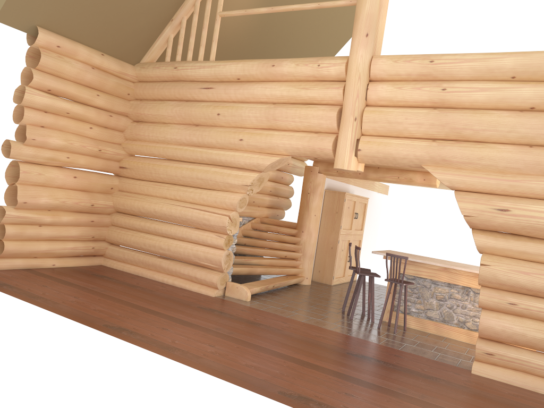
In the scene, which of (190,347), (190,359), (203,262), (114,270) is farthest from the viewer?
(114,270)

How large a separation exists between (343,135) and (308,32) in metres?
6.47

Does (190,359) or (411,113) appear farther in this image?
(411,113)

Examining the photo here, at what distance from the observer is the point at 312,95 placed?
809cm

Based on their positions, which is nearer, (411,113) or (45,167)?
(411,113)

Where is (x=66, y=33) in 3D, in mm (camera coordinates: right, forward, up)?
(-3827, 8781, 3183)

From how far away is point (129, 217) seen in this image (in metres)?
10.1

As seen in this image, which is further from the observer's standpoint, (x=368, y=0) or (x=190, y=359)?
(x=368, y=0)

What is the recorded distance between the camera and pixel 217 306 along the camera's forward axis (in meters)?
8.07

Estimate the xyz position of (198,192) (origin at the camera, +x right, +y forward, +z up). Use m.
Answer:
(-1.45, 9.27, 0.22)

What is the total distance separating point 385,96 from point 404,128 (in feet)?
2.07

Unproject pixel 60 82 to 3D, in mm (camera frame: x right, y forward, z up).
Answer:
(-3936, 8759, 2267)

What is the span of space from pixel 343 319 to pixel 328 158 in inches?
115

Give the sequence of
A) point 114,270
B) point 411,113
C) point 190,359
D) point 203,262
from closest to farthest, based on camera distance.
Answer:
point 190,359
point 411,113
point 203,262
point 114,270

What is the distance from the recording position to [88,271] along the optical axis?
9388 mm

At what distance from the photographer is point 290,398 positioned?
4705 millimetres

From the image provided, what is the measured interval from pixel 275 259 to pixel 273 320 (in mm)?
3490

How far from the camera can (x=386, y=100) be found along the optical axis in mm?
7467

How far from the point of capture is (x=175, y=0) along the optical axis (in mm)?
9629

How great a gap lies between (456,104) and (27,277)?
7542 millimetres

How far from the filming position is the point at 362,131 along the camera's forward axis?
7616 mm

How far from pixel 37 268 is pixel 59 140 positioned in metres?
2.46

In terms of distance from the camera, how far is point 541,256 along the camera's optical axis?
6257mm
